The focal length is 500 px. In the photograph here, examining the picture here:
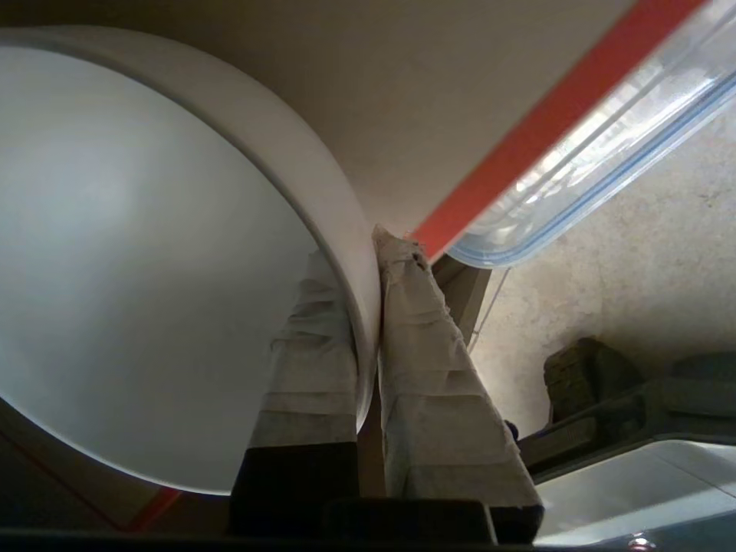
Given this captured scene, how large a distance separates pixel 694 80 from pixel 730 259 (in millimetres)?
387

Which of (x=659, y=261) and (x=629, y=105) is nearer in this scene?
(x=629, y=105)

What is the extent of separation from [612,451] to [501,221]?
0.854ft

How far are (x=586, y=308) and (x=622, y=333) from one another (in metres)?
0.054

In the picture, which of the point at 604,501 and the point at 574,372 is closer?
the point at 604,501

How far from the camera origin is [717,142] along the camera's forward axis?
0.530 metres

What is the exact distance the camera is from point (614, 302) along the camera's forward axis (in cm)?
64.4

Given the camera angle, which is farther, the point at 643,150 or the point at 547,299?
the point at 547,299

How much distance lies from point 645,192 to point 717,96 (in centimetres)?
32.8

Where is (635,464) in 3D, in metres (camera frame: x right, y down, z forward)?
(0.232, 0.165, 0.447)

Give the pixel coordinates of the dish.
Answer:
(82, 244)

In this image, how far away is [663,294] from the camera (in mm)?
617

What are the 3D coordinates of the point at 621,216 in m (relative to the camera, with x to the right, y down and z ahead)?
(0.292, -0.069, 0.596)

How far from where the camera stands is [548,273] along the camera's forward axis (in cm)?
66.1

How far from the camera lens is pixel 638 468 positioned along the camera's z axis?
0.448 meters

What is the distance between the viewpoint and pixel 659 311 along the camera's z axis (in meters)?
0.628

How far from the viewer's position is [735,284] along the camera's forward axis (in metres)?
0.582

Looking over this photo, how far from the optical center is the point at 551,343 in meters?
0.701
